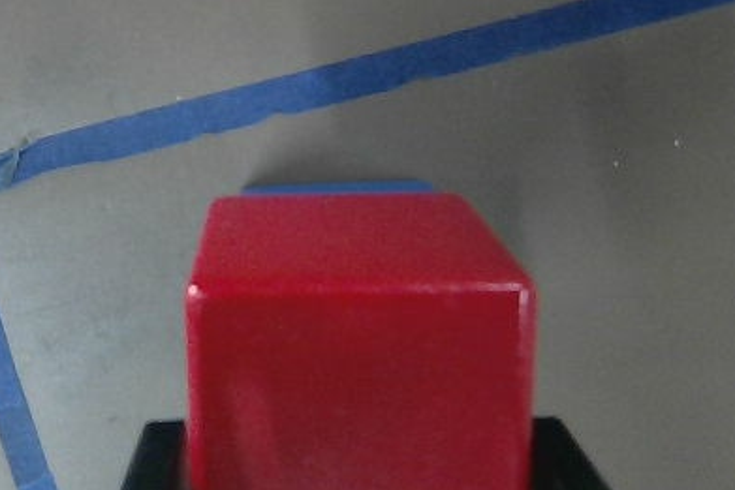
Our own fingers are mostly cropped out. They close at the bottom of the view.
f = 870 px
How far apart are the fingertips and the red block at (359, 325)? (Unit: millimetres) approx 46 mm
